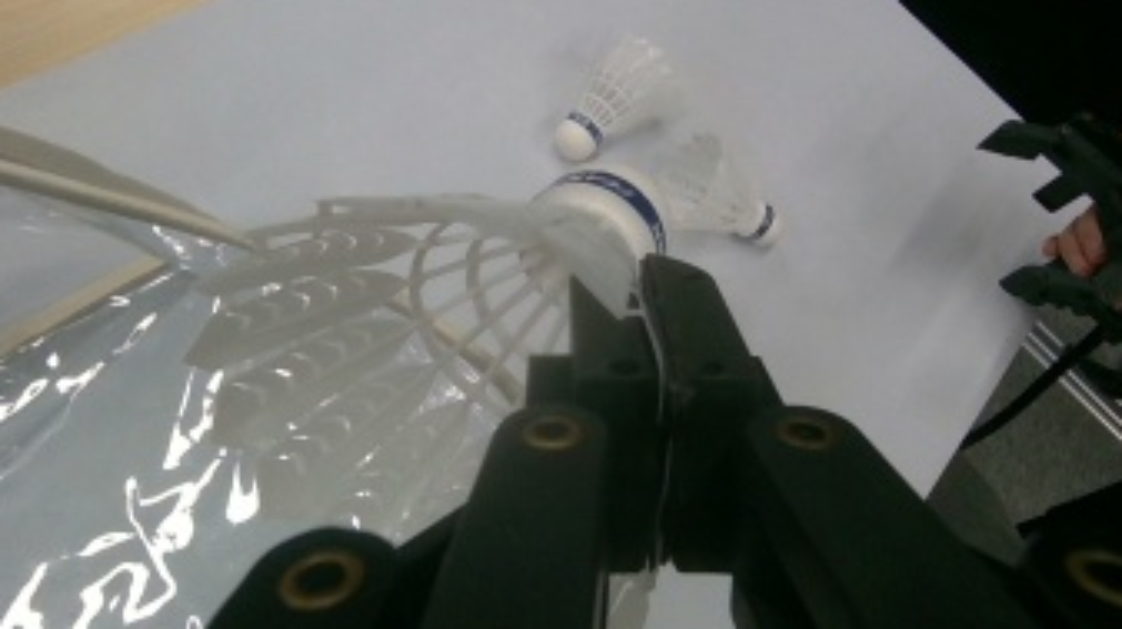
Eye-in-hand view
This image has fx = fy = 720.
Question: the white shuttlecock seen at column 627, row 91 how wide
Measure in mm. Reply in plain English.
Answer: The white shuttlecock seen at column 627, row 91 is roughly 38 mm across.

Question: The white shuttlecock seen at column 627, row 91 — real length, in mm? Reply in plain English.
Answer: The true length of the white shuttlecock seen at column 627, row 91, not its pixel size, is 84 mm.

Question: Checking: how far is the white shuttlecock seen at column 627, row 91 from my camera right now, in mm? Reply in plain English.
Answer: The depth of the white shuttlecock seen at column 627, row 91 is 431 mm.

